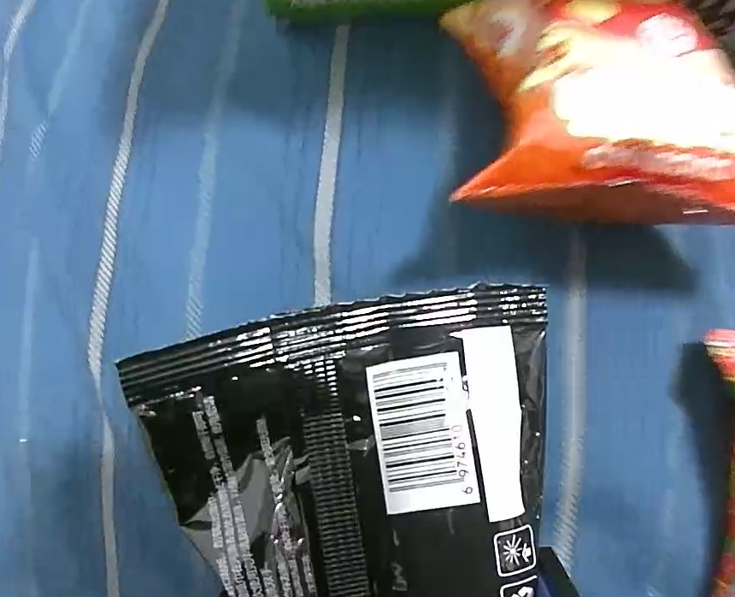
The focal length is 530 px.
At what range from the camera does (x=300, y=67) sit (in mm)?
136

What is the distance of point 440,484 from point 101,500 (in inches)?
3.81

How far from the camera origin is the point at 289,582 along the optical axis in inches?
3.33

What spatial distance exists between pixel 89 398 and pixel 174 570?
0.052 m

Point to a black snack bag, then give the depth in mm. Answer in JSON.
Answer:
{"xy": [357, 521], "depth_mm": 86}

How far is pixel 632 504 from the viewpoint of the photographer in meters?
0.115

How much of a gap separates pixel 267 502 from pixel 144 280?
0.074 metres

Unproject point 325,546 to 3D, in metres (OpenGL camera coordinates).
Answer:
(-0.008, -0.043, -0.085)

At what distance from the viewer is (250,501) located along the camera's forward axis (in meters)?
0.086

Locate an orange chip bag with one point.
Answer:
[614,110]

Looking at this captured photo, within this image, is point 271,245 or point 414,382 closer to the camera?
point 414,382

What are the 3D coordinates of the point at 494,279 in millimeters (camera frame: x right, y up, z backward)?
(30, 5, -125)

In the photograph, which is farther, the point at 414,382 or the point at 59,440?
the point at 59,440

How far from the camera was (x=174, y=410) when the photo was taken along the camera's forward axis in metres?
0.087

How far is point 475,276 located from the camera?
0.411 ft

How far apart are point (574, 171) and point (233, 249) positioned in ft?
0.268

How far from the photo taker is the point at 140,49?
141 mm

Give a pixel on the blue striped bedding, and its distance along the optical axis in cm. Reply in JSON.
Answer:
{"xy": [8, 178], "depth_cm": 13.9}

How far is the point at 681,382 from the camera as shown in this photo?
0.388 feet
